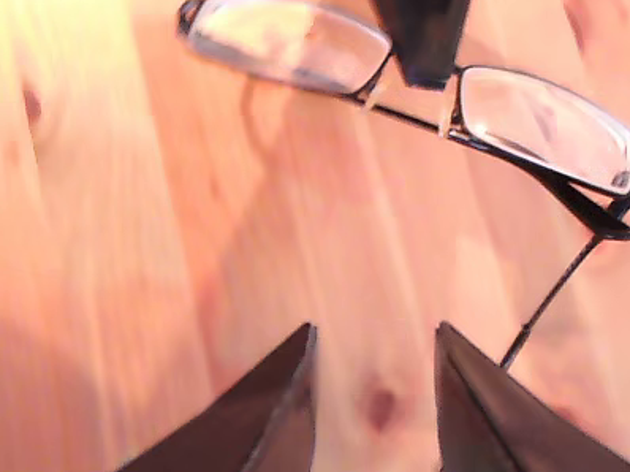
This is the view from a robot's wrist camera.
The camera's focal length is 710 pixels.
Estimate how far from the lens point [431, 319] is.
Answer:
31.2 centimetres
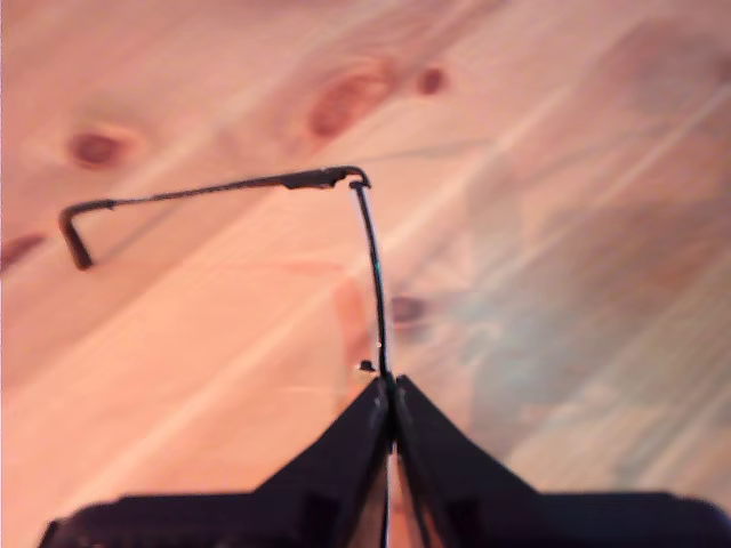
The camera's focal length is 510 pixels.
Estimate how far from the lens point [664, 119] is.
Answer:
21.7 centimetres
